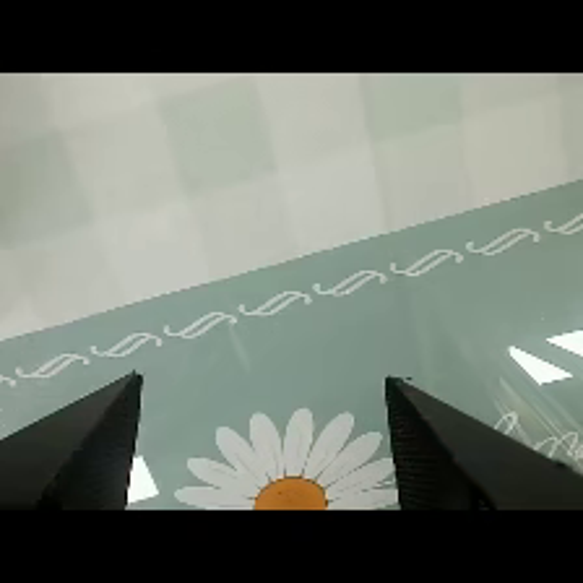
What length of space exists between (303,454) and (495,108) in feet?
0.593

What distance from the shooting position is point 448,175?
0.864ft

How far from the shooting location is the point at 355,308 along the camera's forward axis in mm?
283

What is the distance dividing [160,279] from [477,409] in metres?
0.167

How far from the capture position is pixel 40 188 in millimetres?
252

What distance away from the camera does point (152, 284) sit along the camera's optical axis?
0.272 metres

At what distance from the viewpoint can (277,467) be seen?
312mm

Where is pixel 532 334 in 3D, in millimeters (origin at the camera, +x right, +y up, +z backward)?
(123, -16, -295)

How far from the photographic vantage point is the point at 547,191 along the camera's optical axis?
0.269 m

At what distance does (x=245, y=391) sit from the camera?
29.5cm

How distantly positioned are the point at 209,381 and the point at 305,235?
0.268ft

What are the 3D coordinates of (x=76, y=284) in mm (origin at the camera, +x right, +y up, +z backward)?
(-84, 7, -269)

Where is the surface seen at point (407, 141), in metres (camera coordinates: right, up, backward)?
(0.056, 0.066, -0.256)

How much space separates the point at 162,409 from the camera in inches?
11.62

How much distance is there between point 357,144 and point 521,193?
2.98 inches

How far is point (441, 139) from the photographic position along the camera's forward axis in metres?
0.257

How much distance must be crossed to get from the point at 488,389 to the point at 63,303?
0.203m

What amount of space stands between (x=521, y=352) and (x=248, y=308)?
0.436ft
